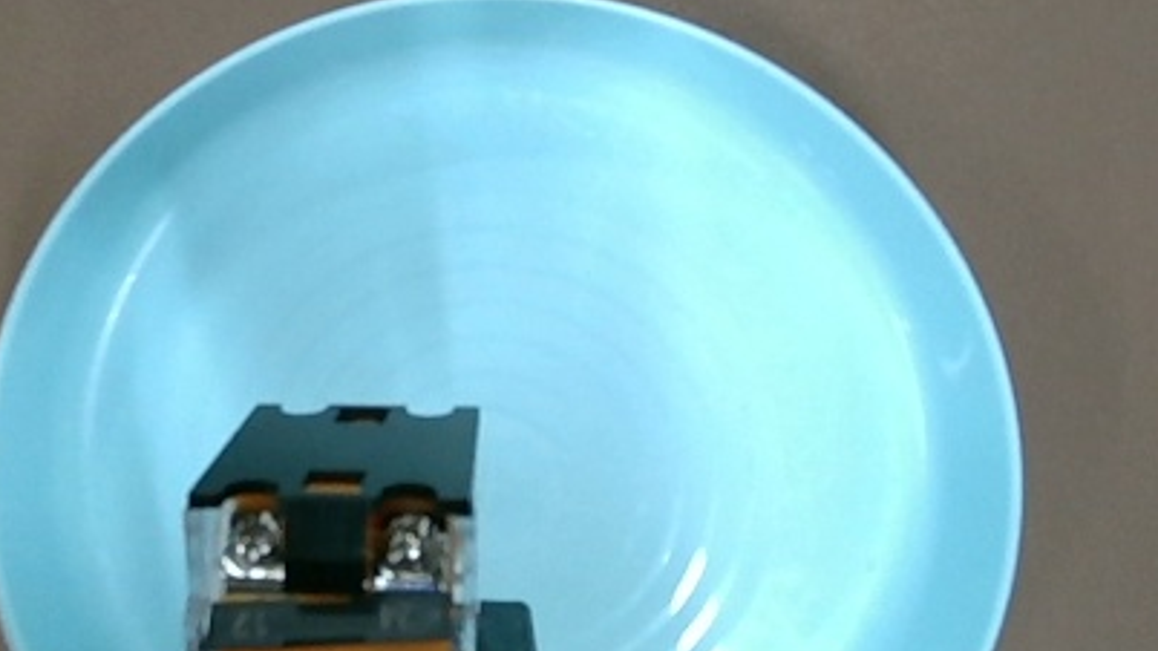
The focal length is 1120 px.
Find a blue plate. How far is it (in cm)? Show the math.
Pixel: (554, 211)
Edges: (4, 322), (1015, 435)
Apparent size = sqrt((1015 - 4)^2 + (435 - 322)^2) = 1017 px
Actual size ≈ 17.7 cm
Depth = focal length * actual size / apparent size = 1120 * 17.7 / 1017 = 19.5 cm
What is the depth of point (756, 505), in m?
0.213
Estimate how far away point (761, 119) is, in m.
0.192
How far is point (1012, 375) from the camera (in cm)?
21.0
